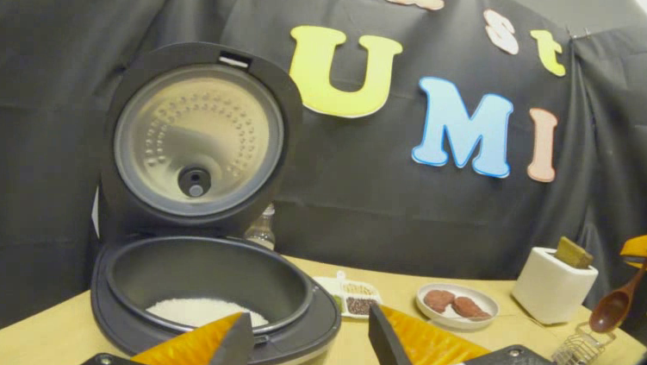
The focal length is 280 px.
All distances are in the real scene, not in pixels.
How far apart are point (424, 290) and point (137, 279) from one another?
66.4 centimetres

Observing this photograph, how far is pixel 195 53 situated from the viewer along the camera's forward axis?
254mm

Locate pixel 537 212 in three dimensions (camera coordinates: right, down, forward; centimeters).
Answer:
(92.7, 15.2, 92.3)

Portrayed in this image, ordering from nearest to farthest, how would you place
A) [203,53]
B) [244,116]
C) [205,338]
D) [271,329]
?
[205,338] → [271,329] → [203,53] → [244,116]

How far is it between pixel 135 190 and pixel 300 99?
26.3 cm

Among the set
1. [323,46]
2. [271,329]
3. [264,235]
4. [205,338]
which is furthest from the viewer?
[323,46]

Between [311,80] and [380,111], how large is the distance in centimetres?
25.2

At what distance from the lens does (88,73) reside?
1.760 ft

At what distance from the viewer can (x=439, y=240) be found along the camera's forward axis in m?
0.90

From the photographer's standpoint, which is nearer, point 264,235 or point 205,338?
point 205,338

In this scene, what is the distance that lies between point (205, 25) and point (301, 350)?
109.2cm

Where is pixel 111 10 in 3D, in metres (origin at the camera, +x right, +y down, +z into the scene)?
(-0.691, -0.646, 0.524)

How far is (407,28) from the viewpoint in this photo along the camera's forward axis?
33.46 inches

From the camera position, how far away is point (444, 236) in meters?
0.90

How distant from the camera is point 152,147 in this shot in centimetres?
29.8

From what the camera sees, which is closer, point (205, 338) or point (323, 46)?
point (205, 338)

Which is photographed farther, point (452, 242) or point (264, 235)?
point (452, 242)

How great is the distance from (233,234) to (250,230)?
0.11 meters

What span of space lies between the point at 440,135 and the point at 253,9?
0.86m

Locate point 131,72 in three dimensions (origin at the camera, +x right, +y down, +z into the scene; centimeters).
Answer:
(-20.5, -13.5, 22.1)

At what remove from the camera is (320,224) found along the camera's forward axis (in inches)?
34.24

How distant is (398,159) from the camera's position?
87.4 centimetres

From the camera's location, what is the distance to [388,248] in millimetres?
892
